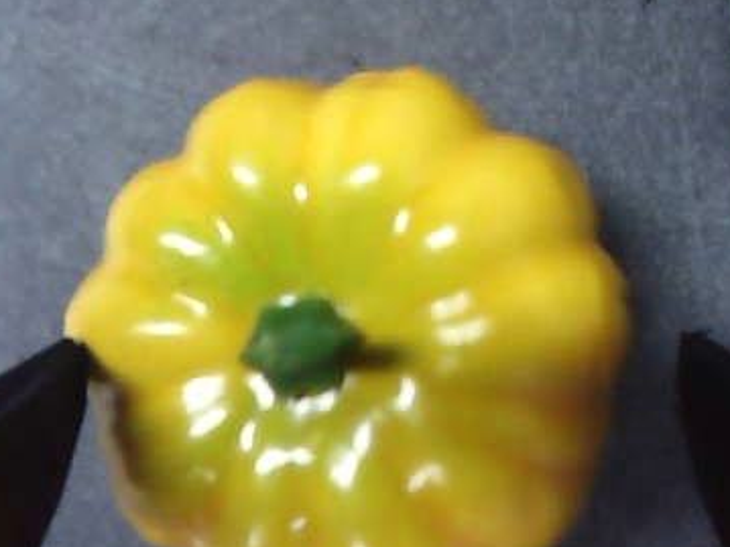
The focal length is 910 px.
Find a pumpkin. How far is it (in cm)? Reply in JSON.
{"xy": [352, 344], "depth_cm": 10.2}
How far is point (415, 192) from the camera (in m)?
0.108
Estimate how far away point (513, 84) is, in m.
0.176
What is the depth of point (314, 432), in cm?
10.4
